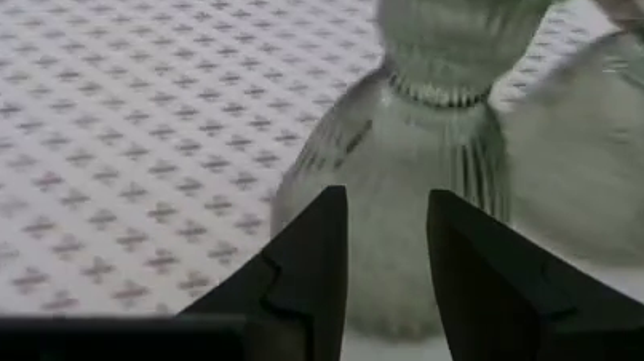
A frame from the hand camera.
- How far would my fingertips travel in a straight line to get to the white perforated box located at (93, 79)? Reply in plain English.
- Close to 129 mm.
